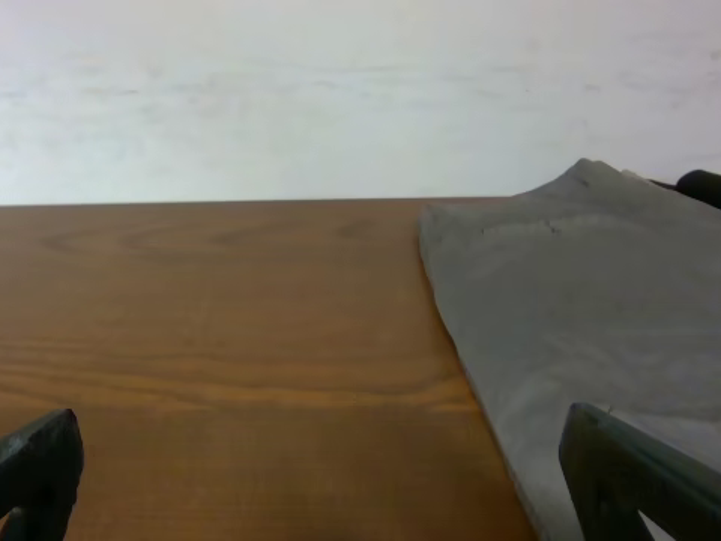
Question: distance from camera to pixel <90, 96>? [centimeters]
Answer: 52.7

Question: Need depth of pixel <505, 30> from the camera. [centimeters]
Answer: 50.7

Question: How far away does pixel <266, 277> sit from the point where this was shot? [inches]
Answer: 17.8

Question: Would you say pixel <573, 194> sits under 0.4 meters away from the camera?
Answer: no

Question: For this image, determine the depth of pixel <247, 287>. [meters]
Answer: 0.435

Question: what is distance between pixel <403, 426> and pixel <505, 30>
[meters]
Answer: 0.413

